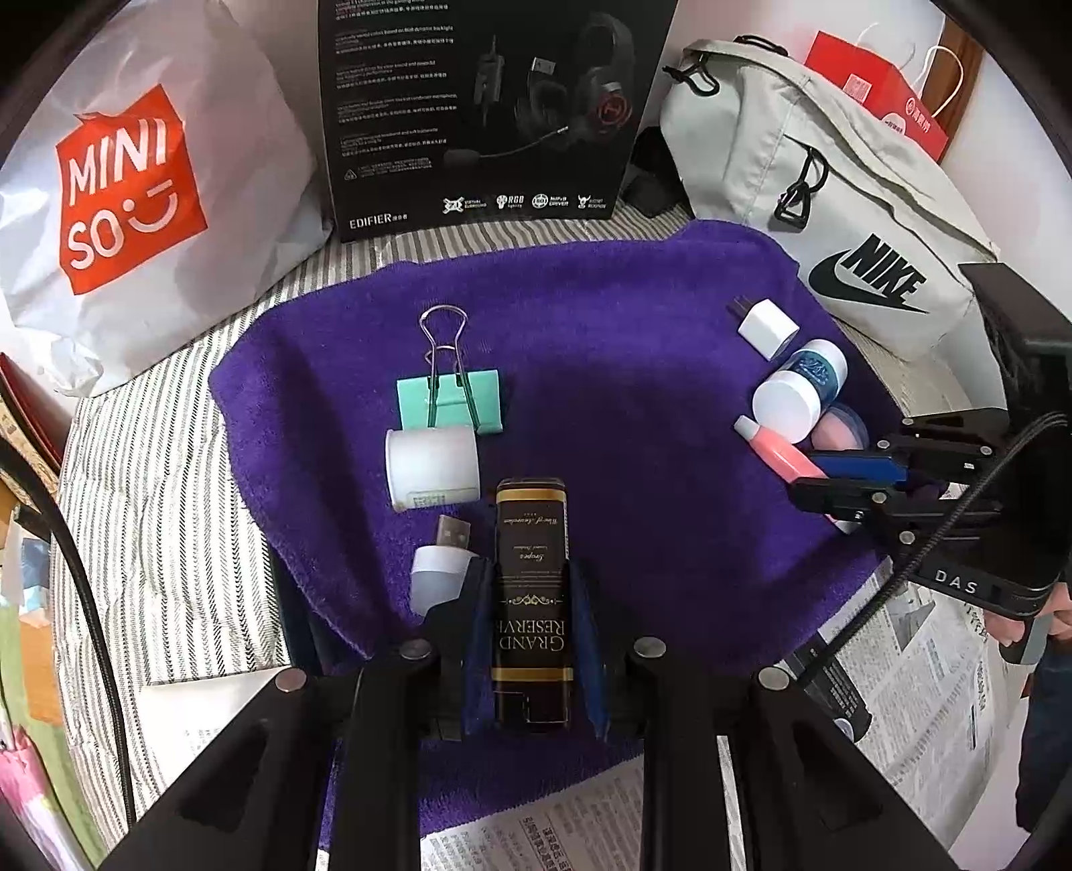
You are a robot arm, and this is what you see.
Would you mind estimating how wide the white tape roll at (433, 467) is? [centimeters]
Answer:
3.1 centimeters
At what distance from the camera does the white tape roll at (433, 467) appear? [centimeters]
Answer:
13.4 centimeters
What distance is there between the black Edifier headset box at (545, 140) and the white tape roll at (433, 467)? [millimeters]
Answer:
228 millimeters
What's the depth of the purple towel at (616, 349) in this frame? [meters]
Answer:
0.204 meters
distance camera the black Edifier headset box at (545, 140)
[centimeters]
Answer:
20.6 centimeters
